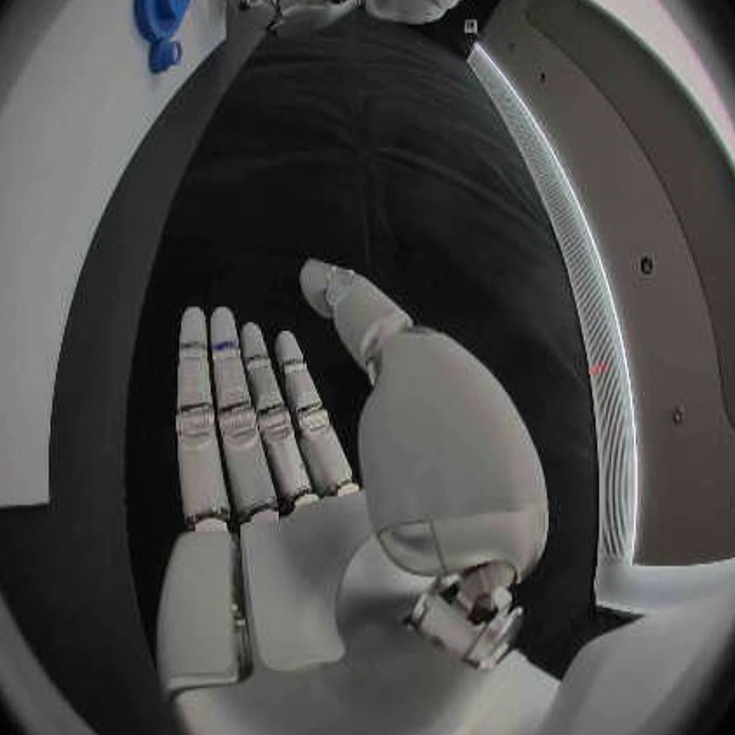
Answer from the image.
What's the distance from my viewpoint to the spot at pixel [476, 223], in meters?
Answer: 0.877 meters
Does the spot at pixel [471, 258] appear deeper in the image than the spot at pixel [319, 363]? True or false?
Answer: true
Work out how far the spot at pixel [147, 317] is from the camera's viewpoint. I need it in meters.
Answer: 0.395 meters
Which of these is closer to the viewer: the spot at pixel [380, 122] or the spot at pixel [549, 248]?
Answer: the spot at pixel [380, 122]
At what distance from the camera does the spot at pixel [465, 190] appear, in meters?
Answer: 0.900 meters
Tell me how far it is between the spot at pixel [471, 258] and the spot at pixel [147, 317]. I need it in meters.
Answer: 1.039 meters
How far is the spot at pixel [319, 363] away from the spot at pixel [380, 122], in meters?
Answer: 0.890 meters
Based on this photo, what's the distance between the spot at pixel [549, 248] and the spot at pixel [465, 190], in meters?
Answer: 0.692 meters
